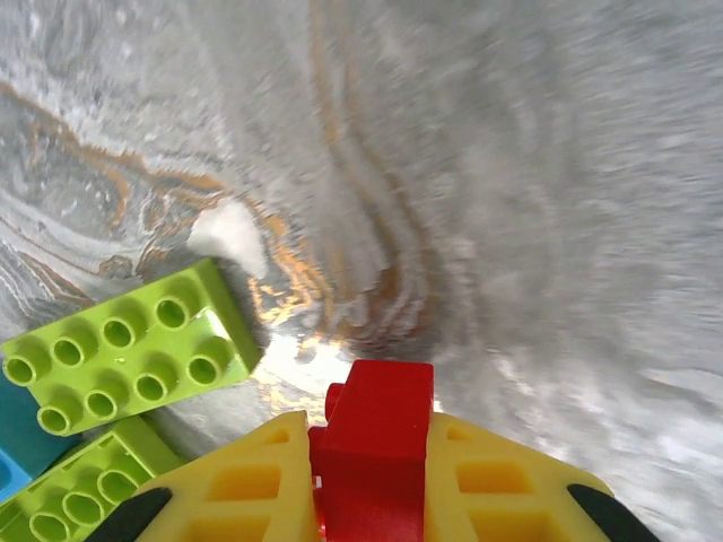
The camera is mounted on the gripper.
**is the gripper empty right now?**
No, there's a red brick between its yellow fingers.

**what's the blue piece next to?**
It's next to the green bricks, at the left edge of the view.

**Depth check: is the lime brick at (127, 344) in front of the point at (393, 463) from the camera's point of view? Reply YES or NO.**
NO

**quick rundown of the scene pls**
Yellow gripper fingers are holding a red toy brick over a grey marbled surface with brown veins. Two lime green studded bricks and part of a blue piece are at the lower left. The rest of the surface looks clear, with some glare near the middle.

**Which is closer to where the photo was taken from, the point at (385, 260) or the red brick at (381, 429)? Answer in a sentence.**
That's the red brick at (381, 429).

